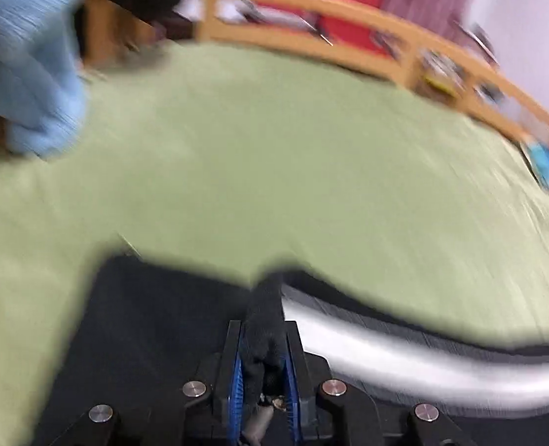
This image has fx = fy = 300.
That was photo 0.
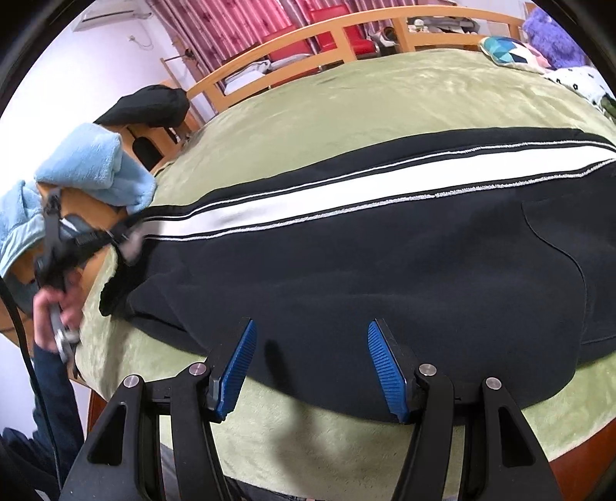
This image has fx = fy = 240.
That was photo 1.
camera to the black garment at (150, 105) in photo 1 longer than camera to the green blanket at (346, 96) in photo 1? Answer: Yep
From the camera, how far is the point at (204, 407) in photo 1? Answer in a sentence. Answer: It's about 63 millimeters away.
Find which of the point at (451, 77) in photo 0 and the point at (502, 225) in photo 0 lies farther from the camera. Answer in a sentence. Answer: That would be the point at (451, 77) in photo 0.
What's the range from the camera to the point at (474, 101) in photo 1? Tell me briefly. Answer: 315 millimeters, roughly.
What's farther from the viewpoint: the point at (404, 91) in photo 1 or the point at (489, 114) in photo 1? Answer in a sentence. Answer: The farther one is the point at (404, 91) in photo 1.
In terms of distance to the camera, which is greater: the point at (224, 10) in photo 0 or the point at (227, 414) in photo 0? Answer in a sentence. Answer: My answer is the point at (224, 10) in photo 0.
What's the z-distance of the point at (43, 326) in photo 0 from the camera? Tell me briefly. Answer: Close to 187 millimeters.
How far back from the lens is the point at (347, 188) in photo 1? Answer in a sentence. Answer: The camera is 215 millimeters from the point at (347, 188) in photo 1.
